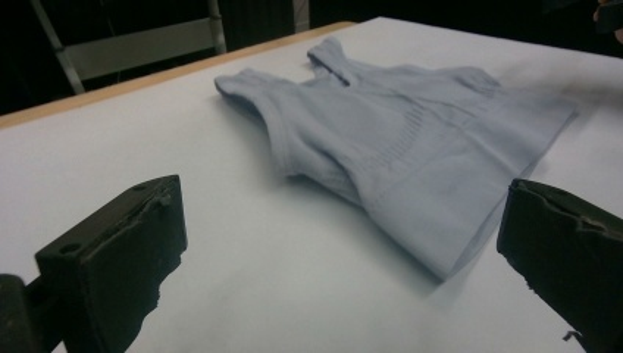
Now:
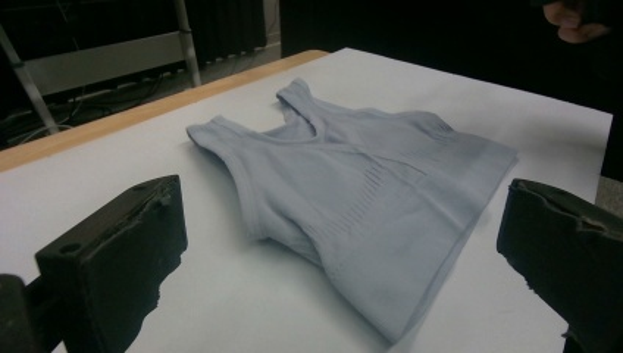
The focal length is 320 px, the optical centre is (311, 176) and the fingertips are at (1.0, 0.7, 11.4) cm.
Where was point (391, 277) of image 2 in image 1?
[438, 213]
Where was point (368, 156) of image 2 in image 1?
[408, 98]
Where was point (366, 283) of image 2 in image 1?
[410, 215]
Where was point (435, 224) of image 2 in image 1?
[486, 167]
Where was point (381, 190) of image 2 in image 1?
[423, 130]
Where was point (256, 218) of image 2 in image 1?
[287, 150]
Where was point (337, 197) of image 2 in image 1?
[375, 135]
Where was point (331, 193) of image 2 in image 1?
[368, 131]
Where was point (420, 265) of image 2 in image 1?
[471, 205]
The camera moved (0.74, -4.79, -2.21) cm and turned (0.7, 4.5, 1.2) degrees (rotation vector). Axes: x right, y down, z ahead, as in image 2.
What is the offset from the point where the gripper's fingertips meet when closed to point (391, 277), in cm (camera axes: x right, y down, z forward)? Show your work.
Match in image 1: (438, 213)
Lens distortion: small
Corrected for the turn = (438, 213) rotated by (-0.7, -4.5, -1.2) degrees = (411, 214)
Parallax in y = 214 - 277 = -63 px
Pixels from centre = 214 - 176 = 38 px
Depth = (focal length * move down - pixels from centre * move ahead) / parallax = (320 * (-4.79) - 38 * (-2.21)) / (-63) = (-1532.8 - (-83.98)) / (-63) = -1448.82 / (-63) = 23.0 cm
Right of the camera = (x - centre x) * depth / focal length = (391 - 311) * 23.0 / 320 = 5.8 cm
Down from the camera = (y - centre y) * depth / focal length = (277 - 176) * 23.0 / 320 = 7.3 cm
Offset = (right, down, depth) - fingertips = (5.8, 7.3, 23.0) - (1.0, 0.7, 11.4) = (4.8, 6.6, 11.6) cm
Between the fingers? no
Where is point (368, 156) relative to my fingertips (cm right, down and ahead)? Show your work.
Match in image 1: (408, 98)
Lens distortion: small
Corrected for the turn = (408, 98) rotated by (-0.7, -4.5, -1.2) degrees = (379, 102)
Parallax in y = 102 - 156 = -54 px
Pixels from centre = 102 - 176 = -74 px
Depth = (focal length * move down - pixels from centre * move ahead) / parallax = (320 * (-4.79) - (-74) * (-2.21)) / (-54) = (-1532.8 - 163.54) / (-54) = -1696.34 / (-54) = 31.4 cm
Right of the camera = (x - centre x) * depth / focal length = (368 - 311) * 31.4 / 320 = 5.6 cm
Down from the camera = (y - centre y) * depth / focal length = (156 - 176) * 31.4 / 320 = -2.0 cm
Offset = (right, down, depth) - fingertips = (5.6, -2.0, 31.4) - (1.0, 0.7, 11.4) = (4.6, -2.7, 20.0) cm
Between the fingers? no
